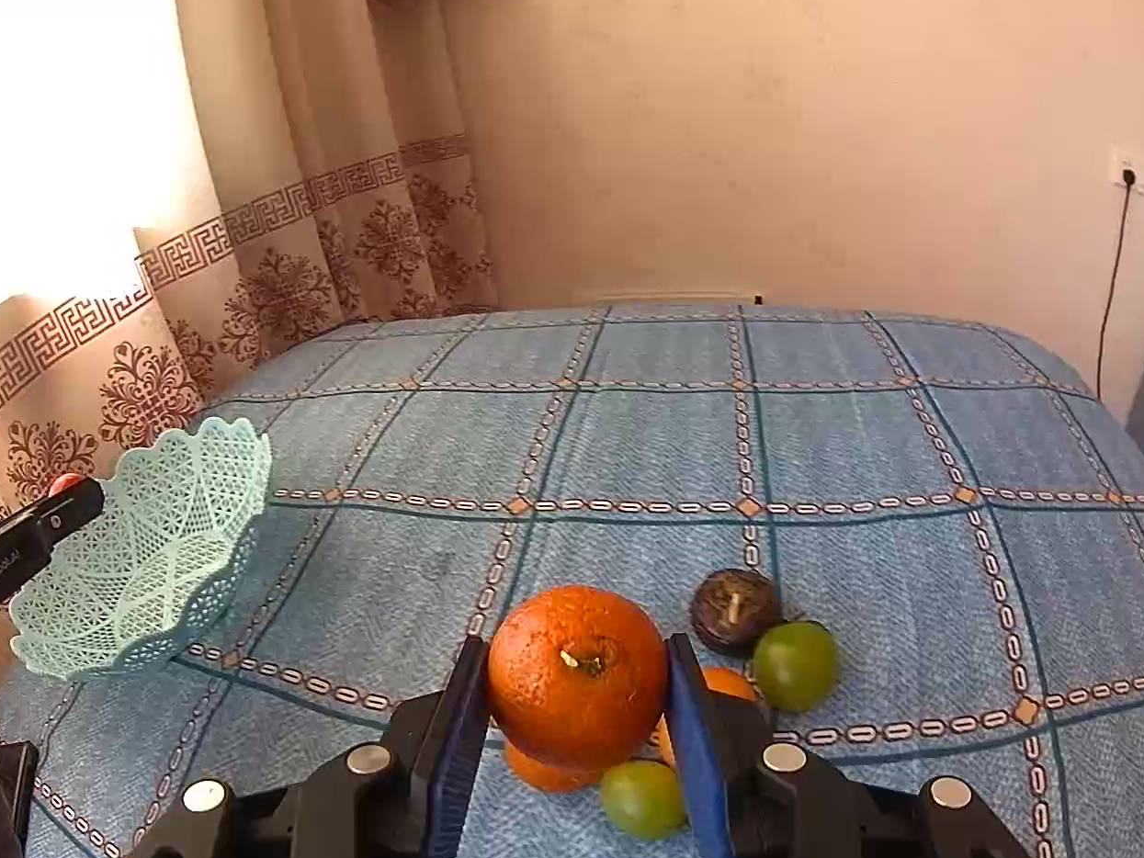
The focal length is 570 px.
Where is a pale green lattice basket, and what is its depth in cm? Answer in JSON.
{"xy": [145, 579], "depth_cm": 30.1}
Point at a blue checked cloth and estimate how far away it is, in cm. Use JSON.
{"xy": [931, 487], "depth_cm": 27.5}
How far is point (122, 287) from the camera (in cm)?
37.5
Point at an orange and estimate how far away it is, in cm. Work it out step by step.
Position in the image: (579, 665)
Edges: (488, 677), (666, 677)
Size in the image = 666 - 488 = 178 px
Physical size ~ 3.5 cm
Distance from the camera = focal length * physical size / size in the image = 570 * 3.5 / 178 = 11.2 cm
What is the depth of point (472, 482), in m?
0.342
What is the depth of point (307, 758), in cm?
21.3
